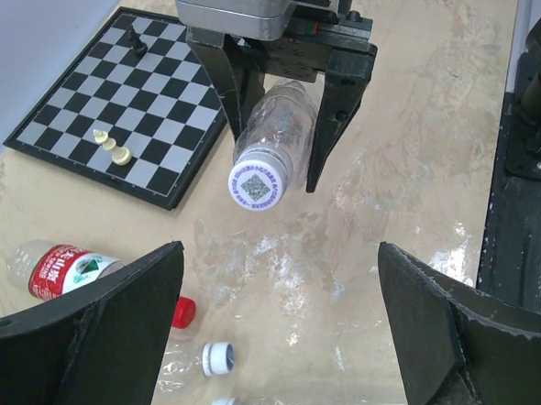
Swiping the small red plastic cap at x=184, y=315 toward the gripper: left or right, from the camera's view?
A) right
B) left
A) right
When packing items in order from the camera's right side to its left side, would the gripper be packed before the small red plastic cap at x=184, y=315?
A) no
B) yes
B) yes
